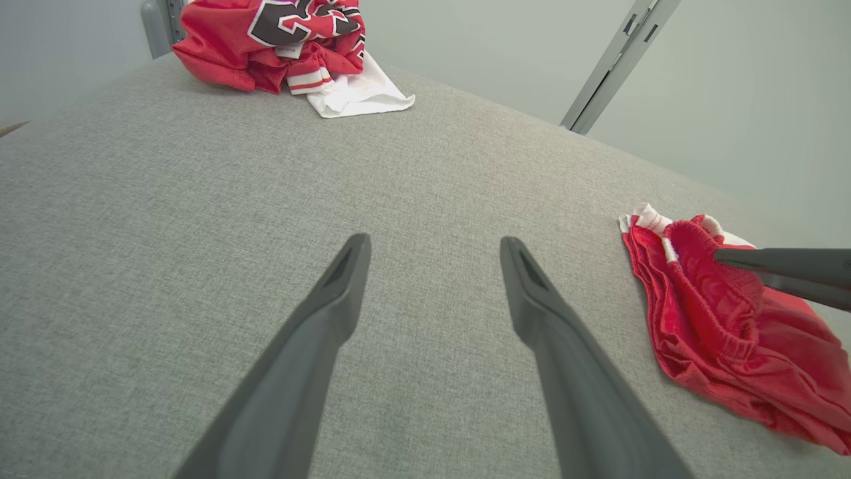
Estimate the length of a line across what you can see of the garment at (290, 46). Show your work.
Real size ≈ 16.6 cm
Endpoints: (173, 46), (364, 46)
Size in pixels = 364 - 173 = 191 px
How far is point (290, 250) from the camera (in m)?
0.20
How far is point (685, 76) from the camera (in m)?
0.68
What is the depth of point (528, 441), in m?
0.17
